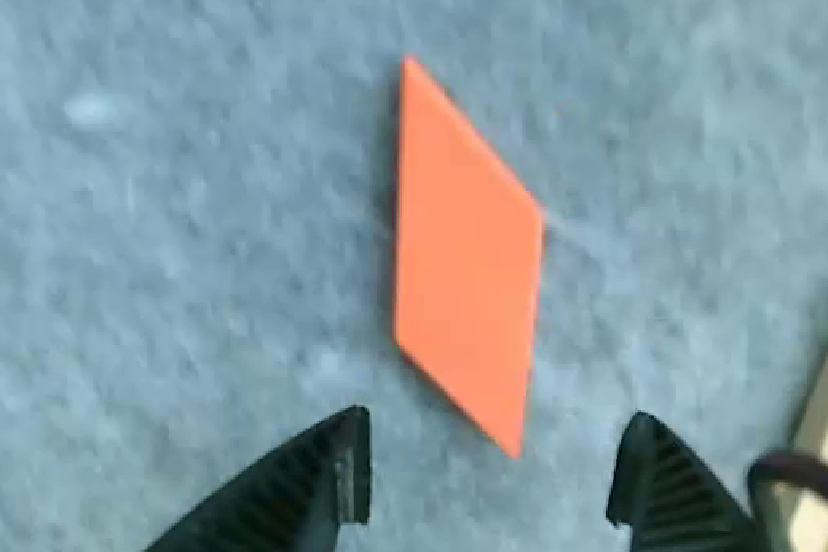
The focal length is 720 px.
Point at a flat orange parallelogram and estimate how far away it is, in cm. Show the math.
Position in the image: (466, 254)
Endpoints: (394, 256), (541, 259)
Size in pixels = sqrt((541 - 394)^2 + (259 - 256)^2) = 147 px
True size: about 2.6 cm
Distance from the camera = focal length * true size / size in pixels = 720 * 2.6 / 147 = 12.7 cm
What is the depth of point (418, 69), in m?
0.119
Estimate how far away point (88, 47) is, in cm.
12.3
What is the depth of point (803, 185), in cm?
12.8
